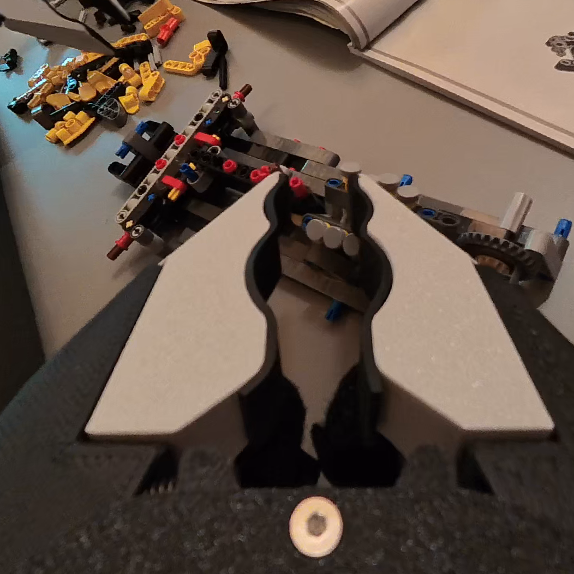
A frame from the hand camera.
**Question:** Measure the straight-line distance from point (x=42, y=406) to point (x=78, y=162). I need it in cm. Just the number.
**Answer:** 26.0

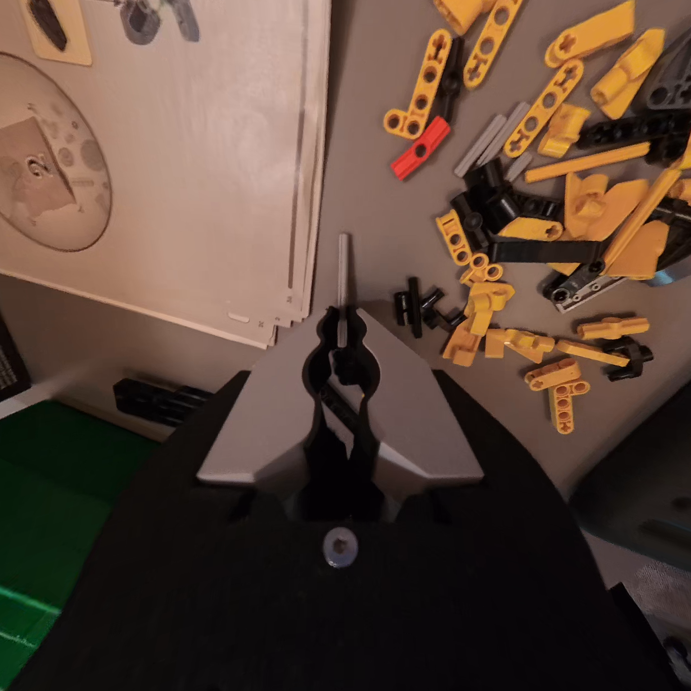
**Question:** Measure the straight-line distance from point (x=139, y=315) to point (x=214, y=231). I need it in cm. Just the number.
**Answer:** 7.9

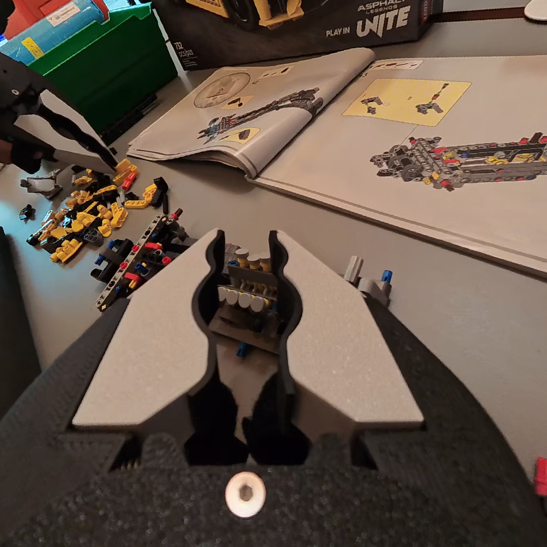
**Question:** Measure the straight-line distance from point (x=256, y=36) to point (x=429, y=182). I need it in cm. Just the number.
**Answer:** 35.0

